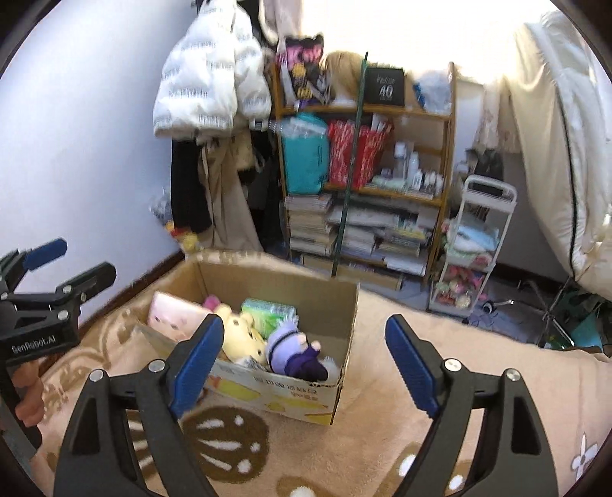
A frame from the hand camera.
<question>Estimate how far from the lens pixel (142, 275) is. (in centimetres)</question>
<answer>The depth is 107.5 centimetres.</answer>
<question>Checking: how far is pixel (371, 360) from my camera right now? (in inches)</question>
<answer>The depth is 11.7 inches.</answer>
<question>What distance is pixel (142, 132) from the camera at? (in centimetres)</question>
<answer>Close to 84.0 centimetres.</answer>
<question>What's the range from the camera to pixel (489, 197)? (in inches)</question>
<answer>Looks like 20.9 inches.</answer>
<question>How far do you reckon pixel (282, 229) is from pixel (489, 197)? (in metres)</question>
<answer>The distance is about 0.905 metres.</answer>
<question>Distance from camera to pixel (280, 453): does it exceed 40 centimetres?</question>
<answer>nope</answer>
